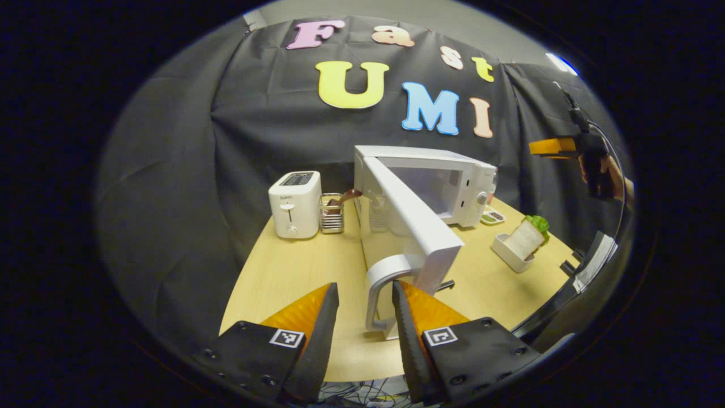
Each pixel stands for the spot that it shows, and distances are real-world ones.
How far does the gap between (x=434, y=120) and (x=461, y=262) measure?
30.80 inches

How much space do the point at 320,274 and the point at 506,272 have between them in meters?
0.509

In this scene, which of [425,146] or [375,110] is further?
[425,146]

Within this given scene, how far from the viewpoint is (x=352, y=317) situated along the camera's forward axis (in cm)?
28.2

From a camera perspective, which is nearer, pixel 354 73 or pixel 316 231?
pixel 316 231

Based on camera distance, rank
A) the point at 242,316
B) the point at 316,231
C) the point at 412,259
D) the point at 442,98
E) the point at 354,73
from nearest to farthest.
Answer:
the point at 412,259, the point at 242,316, the point at 316,231, the point at 354,73, the point at 442,98

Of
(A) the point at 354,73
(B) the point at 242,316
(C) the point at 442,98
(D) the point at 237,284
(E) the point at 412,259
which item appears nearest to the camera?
(E) the point at 412,259

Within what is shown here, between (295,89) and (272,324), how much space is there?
869mm

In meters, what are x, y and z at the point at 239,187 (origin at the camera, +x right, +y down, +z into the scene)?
(-0.591, -0.116, 0.727)

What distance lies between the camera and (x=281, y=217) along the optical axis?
45.2 centimetres

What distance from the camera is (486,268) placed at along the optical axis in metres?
0.391

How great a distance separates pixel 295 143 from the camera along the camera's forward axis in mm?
697

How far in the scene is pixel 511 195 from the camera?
0.960m

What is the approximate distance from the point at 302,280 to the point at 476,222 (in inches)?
24.29

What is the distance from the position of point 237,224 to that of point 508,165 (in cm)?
174.5

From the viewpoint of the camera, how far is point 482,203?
53.3cm

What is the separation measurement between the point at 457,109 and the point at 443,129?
0.616ft

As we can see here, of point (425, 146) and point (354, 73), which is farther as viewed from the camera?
point (425, 146)

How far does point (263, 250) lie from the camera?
0.437 m

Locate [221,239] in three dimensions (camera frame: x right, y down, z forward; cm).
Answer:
(-67.6, 17.2, 66.3)

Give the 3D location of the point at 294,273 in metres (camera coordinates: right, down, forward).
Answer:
(-0.158, 0.173, 0.376)

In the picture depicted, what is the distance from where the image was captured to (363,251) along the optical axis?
18.22 inches

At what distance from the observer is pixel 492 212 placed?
69.4 centimetres
